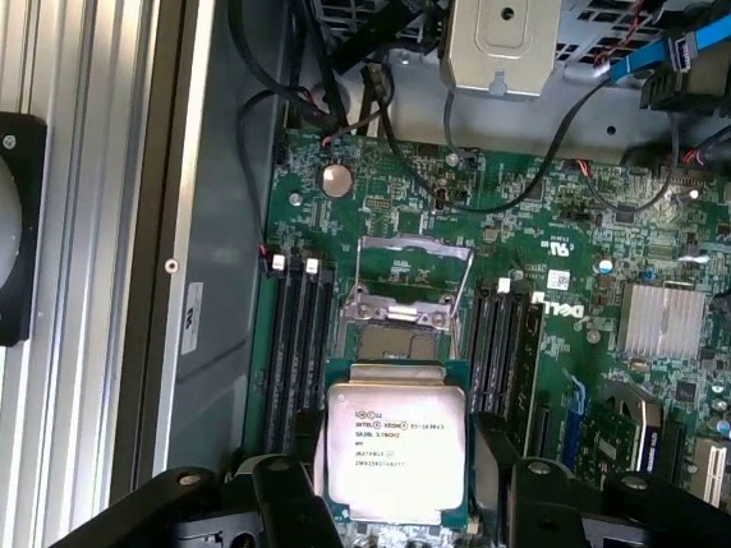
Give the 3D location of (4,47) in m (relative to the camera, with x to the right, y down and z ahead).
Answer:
(-0.249, -0.156, 0.338)

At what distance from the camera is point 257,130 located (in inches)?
10.74

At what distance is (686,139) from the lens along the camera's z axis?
314mm

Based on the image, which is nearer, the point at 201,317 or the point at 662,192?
the point at 201,317

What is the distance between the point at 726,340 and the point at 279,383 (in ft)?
0.917

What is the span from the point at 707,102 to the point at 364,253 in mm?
196

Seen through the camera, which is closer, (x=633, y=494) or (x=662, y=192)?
(x=633, y=494)

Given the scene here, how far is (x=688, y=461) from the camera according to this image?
310 millimetres

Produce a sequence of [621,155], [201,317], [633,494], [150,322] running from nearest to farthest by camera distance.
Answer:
[633,494] → [150,322] → [201,317] → [621,155]

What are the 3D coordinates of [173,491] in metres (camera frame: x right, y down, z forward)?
(-0.036, 0.041, 0.093)

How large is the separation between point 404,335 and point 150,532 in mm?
237

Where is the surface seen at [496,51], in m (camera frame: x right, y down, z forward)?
(0.060, -0.101, 0.229)

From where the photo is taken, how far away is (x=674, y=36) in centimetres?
19.3

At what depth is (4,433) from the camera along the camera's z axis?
35.0cm

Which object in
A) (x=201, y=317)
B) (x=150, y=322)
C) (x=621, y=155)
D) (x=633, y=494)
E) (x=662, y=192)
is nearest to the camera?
(x=633, y=494)

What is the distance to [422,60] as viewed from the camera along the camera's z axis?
326 millimetres

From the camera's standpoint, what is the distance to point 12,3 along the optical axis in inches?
13.26

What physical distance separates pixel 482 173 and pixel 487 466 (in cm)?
22.5

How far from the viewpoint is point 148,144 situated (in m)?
0.165

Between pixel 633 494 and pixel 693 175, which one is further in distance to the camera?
pixel 693 175

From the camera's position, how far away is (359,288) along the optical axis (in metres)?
0.317

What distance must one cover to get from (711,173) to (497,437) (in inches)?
10.82

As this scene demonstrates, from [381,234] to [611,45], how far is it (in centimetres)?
17.0
